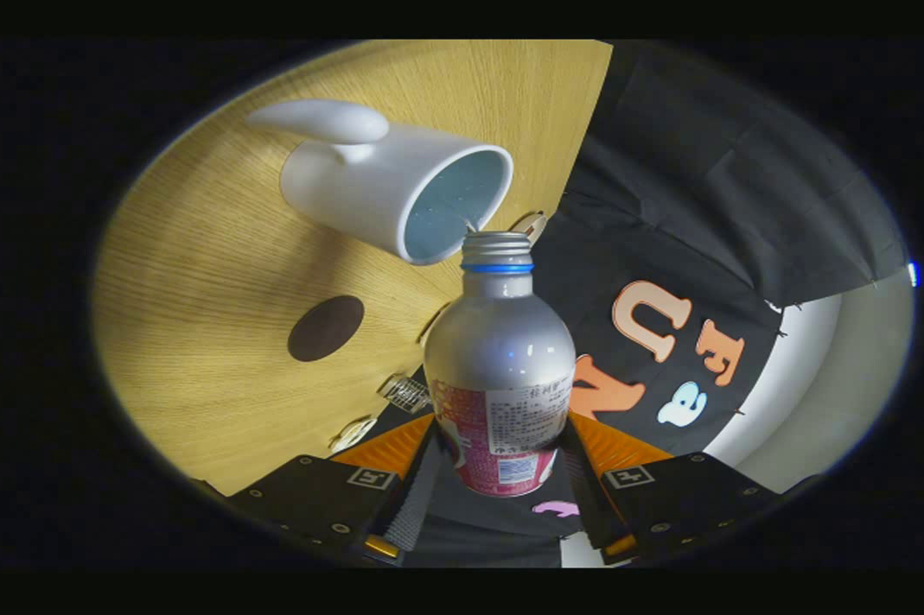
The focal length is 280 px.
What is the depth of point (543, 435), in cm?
11.1
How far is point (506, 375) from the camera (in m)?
0.096
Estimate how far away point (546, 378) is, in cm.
10.0
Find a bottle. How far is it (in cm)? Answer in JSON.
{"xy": [500, 348], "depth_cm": 9.7}
